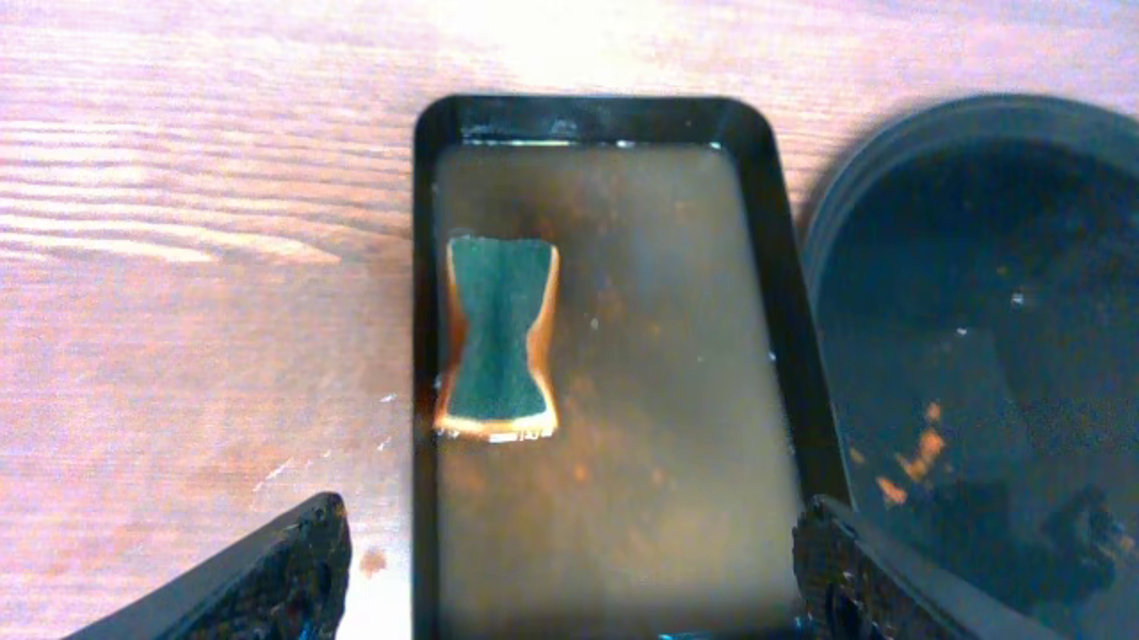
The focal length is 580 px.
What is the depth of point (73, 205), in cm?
28.9
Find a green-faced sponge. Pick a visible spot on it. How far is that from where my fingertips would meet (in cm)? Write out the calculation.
Where the fingertips would meet: pixel (569, 525), depth ~ 9.5 cm
Green-faced sponge: pixel (495, 393), depth ~ 25.2 cm
Forward = object depth - fingertip depth = 25.2 - 9.5 = 15.7 cm
Right of the fingertips ~ -3.4 cm
Down from the fingertips ~ -0.2 cm
Straight-line distance = sqrt(forward**2 + right**2 + down**2) = sqrt(15.7**2 + (-3.4)**2 + (-0.2)**2) = 16.1 cm
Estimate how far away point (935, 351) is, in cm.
31.4
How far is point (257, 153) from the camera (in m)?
0.31
